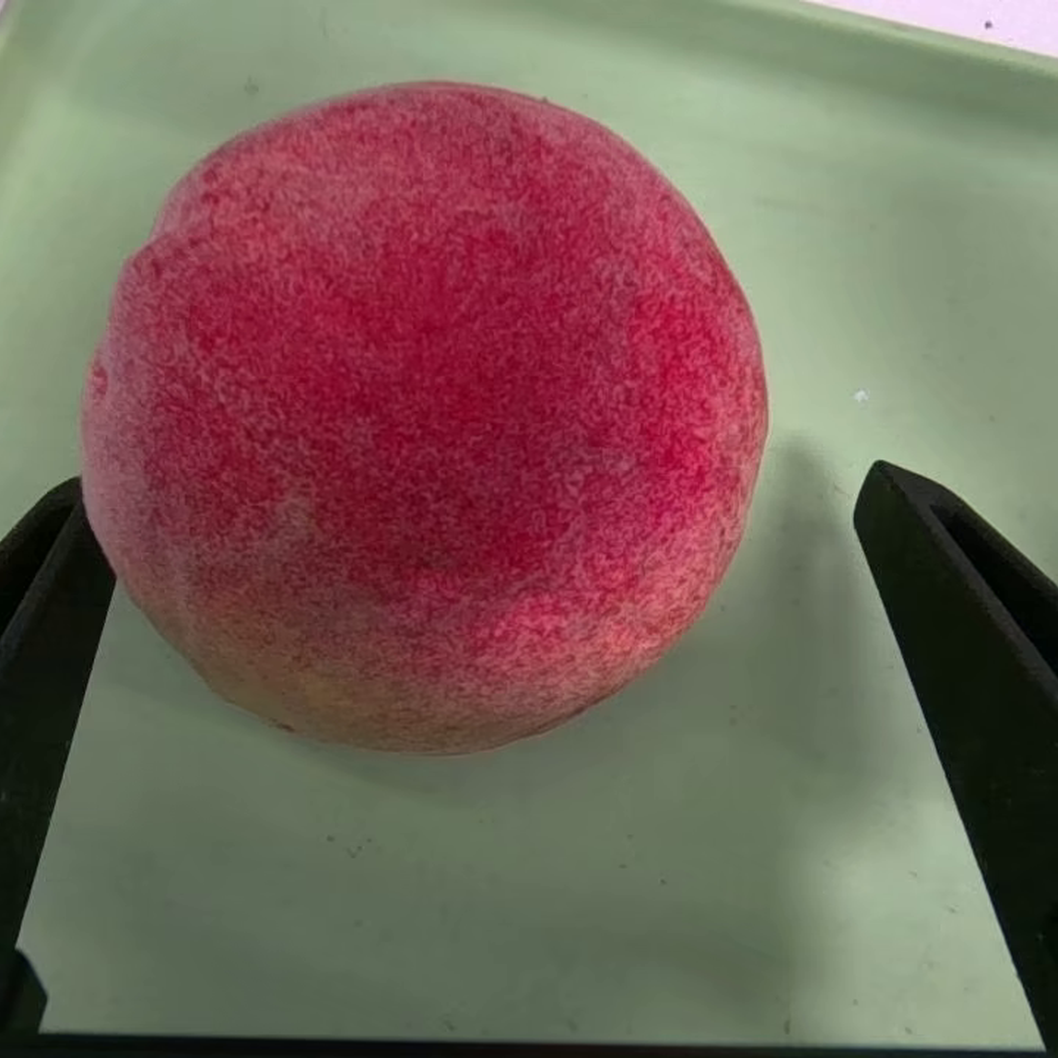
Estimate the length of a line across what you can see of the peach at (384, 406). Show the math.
Actual span: about 6.1 cm
Edge pixels: (107, 331), (746, 504)
Span in the image = sqrt((746 - 107)^2 + (504 - 331)^2) = 662 px
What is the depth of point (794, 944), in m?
0.127
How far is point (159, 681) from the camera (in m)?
0.141
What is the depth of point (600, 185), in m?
0.082
